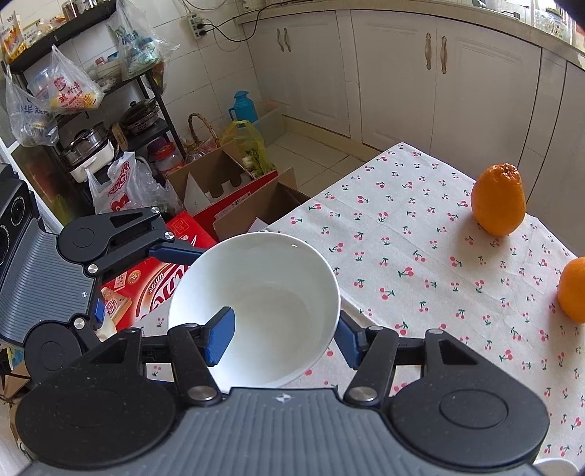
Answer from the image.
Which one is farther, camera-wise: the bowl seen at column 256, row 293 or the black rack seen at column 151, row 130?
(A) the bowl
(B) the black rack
(B) the black rack
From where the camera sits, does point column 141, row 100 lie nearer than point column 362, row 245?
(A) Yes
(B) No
(B) No
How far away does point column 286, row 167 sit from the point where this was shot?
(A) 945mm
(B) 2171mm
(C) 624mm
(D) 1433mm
(D) 1433mm
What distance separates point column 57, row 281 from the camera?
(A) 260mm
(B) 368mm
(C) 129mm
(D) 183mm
(C) 129mm
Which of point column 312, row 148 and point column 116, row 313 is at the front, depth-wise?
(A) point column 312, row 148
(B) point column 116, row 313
(B) point column 116, row 313
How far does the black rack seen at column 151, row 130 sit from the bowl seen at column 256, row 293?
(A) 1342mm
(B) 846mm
(A) 1342mm
